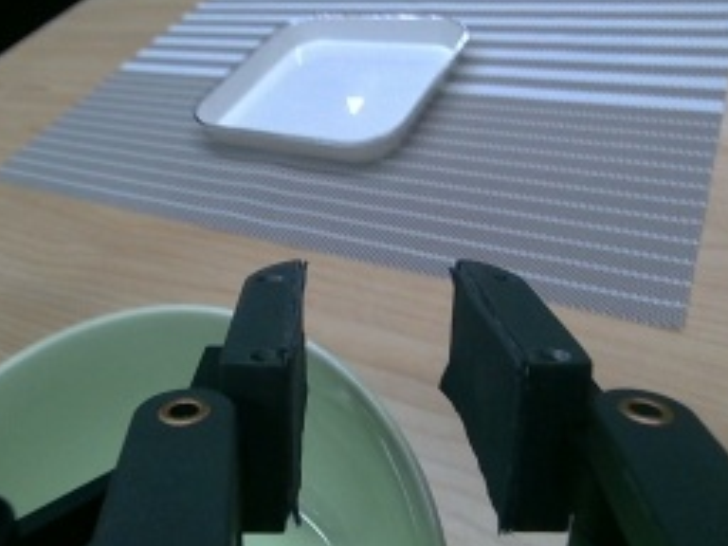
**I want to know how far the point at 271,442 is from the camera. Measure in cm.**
7.5

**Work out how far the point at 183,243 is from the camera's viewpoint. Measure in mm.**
338

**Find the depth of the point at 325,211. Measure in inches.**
13.2

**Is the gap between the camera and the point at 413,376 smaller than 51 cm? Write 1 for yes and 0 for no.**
1

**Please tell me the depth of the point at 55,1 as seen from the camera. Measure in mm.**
1180

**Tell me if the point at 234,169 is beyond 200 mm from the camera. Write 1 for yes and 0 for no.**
1

